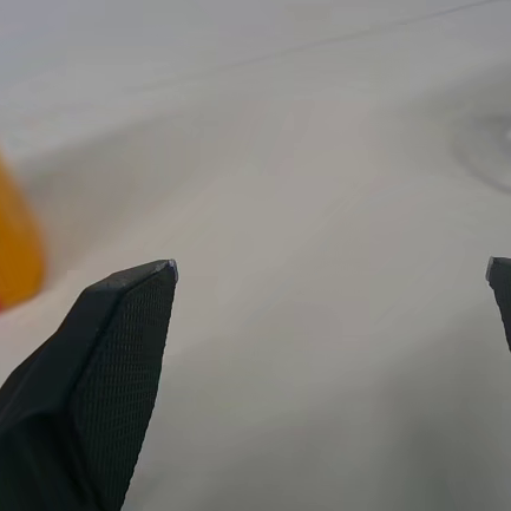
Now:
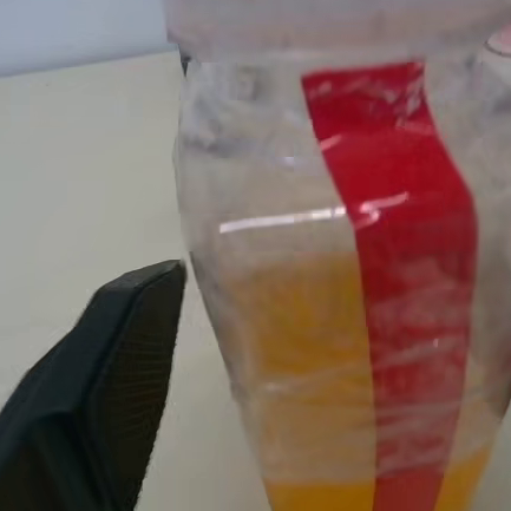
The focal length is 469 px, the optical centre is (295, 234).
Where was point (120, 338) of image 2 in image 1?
on the gripper
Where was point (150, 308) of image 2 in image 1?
on the gripper
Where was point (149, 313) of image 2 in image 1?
on the gripper
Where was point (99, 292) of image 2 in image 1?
on the gripper
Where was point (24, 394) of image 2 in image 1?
on the gripper
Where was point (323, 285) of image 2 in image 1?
out of view
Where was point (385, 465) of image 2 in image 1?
out of view
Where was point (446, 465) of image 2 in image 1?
out of view
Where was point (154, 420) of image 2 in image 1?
on the gripper
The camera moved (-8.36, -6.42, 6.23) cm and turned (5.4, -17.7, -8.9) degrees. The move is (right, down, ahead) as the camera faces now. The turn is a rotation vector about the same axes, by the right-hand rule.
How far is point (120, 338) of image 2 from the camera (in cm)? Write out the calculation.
In image 1: it moves with the camera, so can't triangulate
Depth ≈ 6.6 cm
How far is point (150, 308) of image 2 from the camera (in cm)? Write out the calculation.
In image 1: it moves with the camera, so can't triangulate
Depth ≈ 7.8 cm
